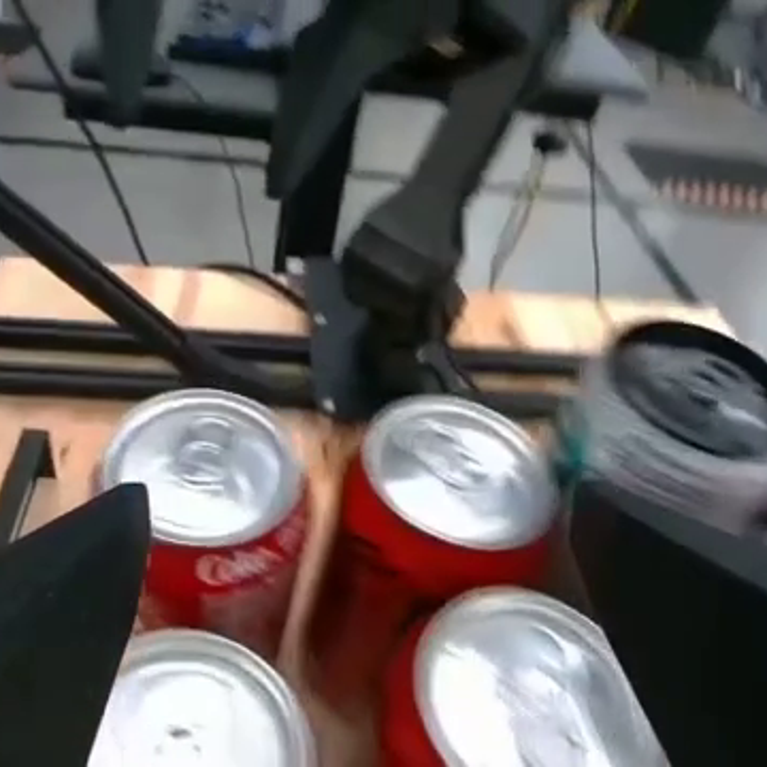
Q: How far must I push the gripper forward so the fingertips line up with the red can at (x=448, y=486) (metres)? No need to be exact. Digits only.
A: 0.08
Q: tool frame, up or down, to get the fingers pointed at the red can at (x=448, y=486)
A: down
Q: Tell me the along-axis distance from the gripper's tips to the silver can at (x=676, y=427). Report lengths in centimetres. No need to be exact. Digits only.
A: 7
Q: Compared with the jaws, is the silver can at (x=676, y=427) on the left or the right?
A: right
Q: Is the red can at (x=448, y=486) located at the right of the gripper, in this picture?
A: yep
